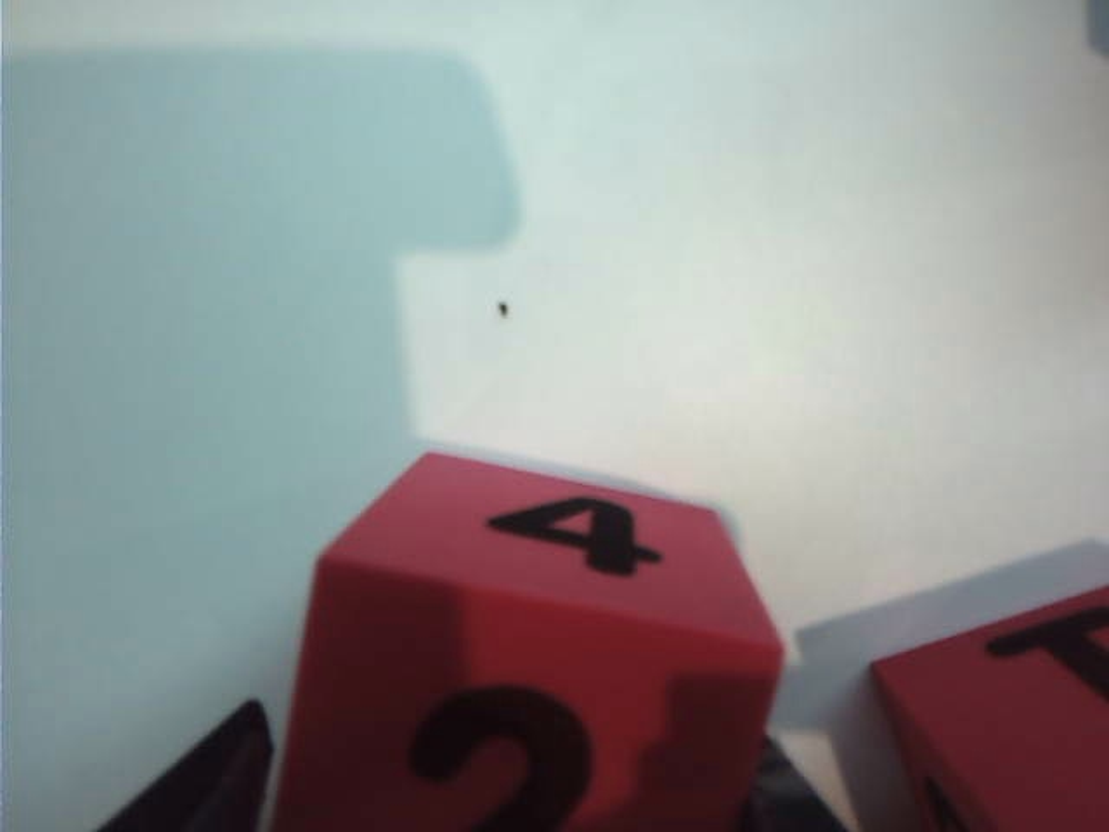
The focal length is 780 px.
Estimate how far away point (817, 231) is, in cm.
12.5
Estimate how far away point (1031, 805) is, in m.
0.093
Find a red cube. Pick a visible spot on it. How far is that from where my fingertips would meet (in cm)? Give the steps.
Where the fingertips would meet: pixel (492, 733), depth ~ 9.5 cm
Red cube: pixel (538, 650), depth ~ 8.3 cm
Forward = object depth - fingertip depth = 8.3 - 9.5 = -1.2 cm
Right of the fingertips ~ 0.6 cm
Down from the fingertips ~ -1.3 cm
Distance = sqrt(forward**2 + right**2 + down**2) = sqrt((-1.2)**2 + 0.6**2 + (-1.3)**2) = 1.9 cm
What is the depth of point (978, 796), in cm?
9.8
